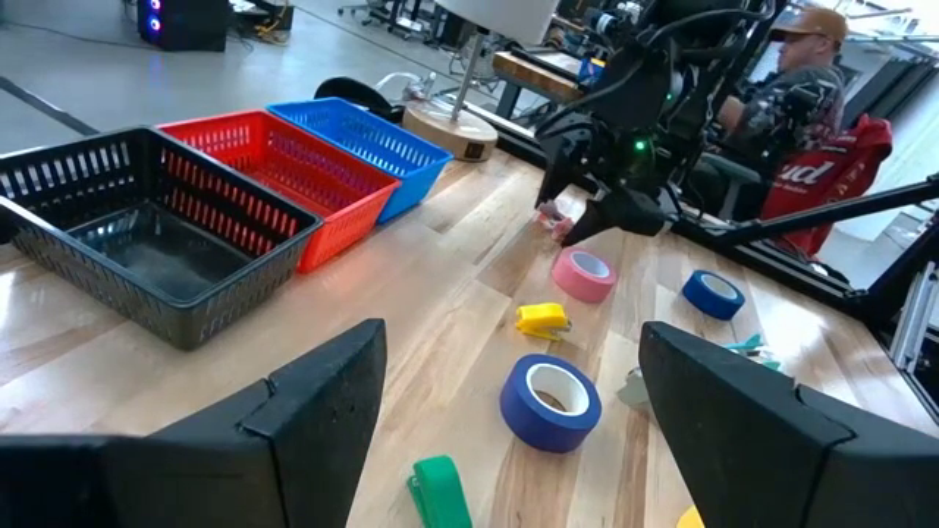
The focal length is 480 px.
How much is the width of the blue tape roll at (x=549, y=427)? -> 57 mm
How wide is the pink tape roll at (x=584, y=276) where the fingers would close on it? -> 59 mm
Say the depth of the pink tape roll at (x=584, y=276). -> 454 mm
